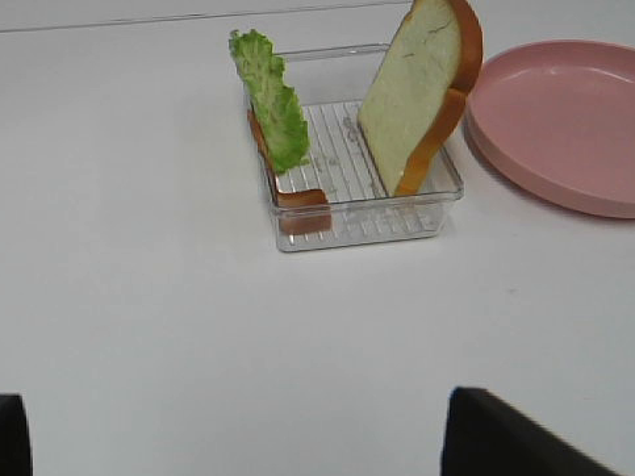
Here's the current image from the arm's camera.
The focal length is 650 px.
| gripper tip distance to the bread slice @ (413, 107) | 0.401 m. |
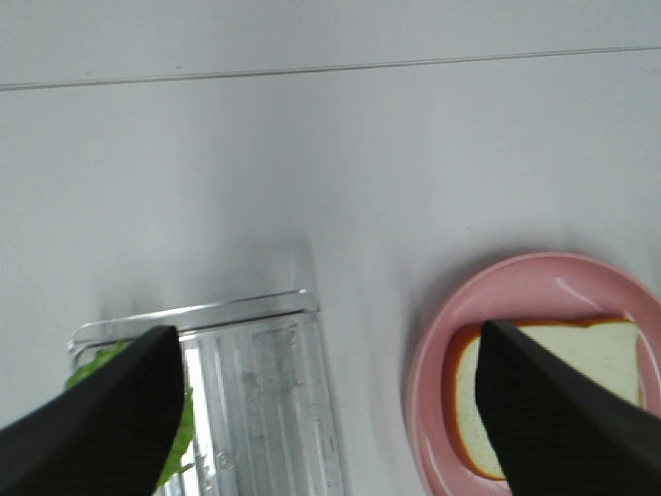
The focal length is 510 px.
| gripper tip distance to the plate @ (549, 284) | 0.285 m. |
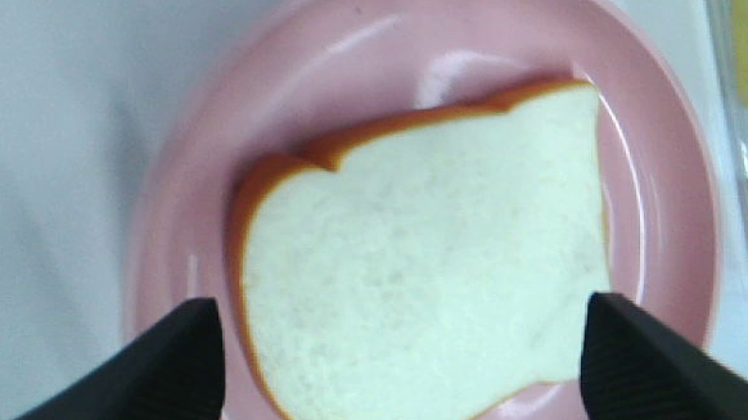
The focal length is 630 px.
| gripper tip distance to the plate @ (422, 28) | 0.115 m. |
